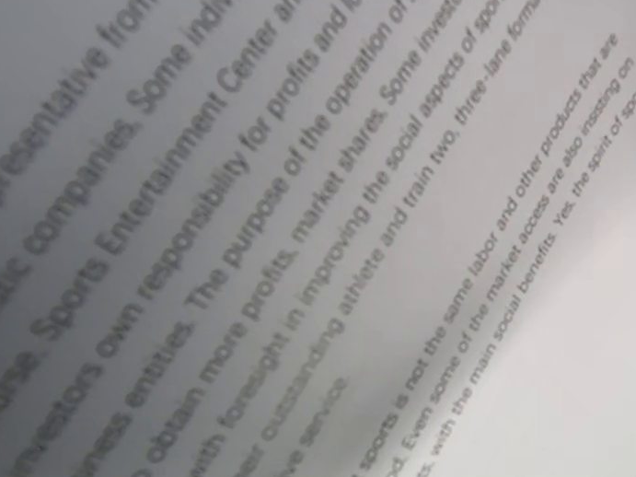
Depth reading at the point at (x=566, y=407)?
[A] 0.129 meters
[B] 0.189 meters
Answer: [A]
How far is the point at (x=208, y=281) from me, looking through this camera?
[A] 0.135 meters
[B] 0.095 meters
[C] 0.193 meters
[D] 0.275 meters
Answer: [B]
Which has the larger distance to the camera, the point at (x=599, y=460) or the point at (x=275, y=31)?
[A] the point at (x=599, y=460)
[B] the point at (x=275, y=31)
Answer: [A]
